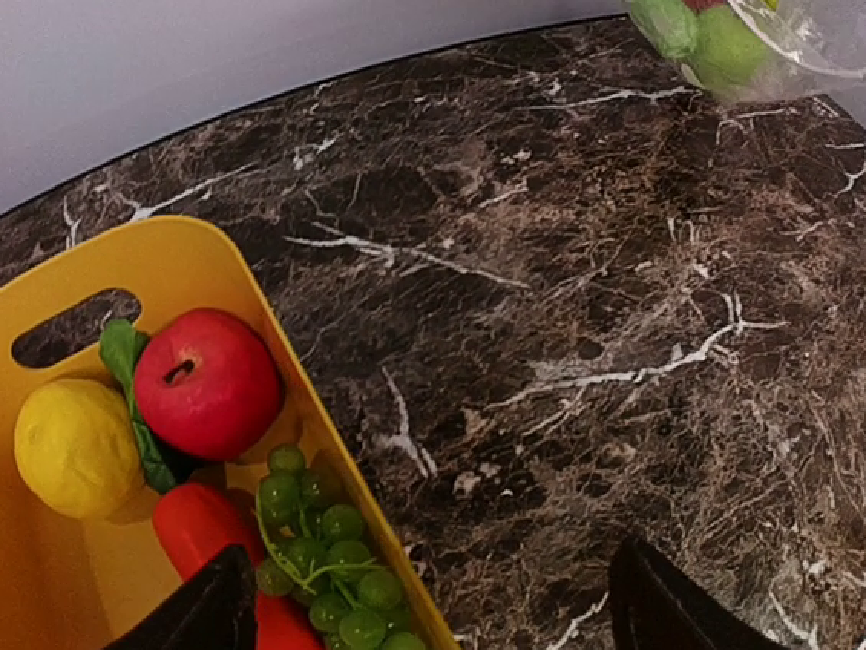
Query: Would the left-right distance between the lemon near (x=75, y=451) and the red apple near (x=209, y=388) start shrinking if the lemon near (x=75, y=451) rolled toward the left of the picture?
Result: No.
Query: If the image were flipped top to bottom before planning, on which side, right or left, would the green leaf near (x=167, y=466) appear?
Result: Left.
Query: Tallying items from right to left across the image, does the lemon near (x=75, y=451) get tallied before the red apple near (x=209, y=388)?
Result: No.
